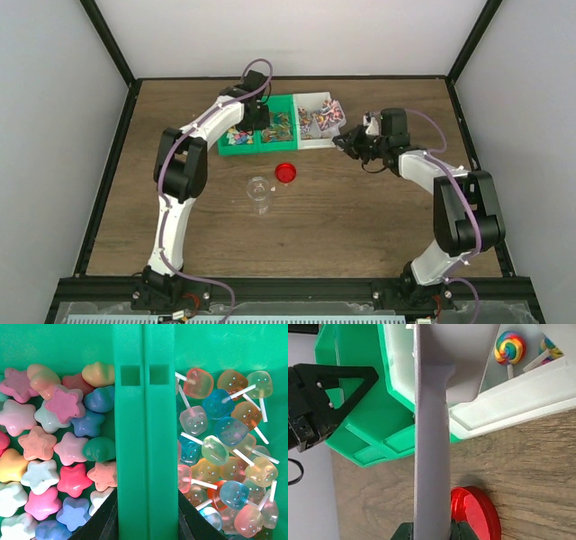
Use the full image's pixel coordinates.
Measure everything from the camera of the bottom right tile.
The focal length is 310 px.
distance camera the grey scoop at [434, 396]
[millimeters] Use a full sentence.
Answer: The grey scoop at [434, 396] is at a depth of 89 millimeters.
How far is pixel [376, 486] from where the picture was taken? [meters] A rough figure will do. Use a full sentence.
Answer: The distance from the camera to pixel [376, 486] is 0.49 meters.
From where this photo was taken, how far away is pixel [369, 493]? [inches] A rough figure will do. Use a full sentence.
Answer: Pixel [369, 493] appears at a camera distance of 20 inches.
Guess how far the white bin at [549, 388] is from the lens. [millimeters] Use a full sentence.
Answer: From the lens, the white bin at [549, 388] is about 151 millimeters away.
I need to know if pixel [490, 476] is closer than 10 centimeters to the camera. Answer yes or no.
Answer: no
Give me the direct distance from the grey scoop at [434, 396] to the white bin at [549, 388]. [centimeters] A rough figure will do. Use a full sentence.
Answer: The grey scoop at [434, 396] and the white bin at [549, 388] sit about 8 centimeters from each other.
